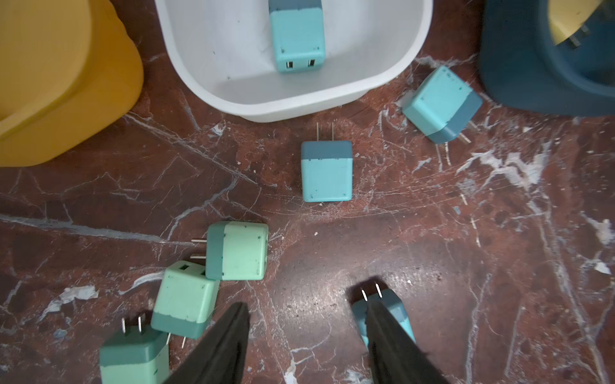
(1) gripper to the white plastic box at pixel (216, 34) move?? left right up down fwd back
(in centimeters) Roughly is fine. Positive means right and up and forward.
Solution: -8, 12, 16
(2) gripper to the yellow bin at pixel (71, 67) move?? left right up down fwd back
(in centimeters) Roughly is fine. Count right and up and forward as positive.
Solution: -13, 9, 8
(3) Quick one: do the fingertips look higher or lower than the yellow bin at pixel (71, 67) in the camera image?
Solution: lower
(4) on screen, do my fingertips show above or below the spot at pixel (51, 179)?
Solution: below
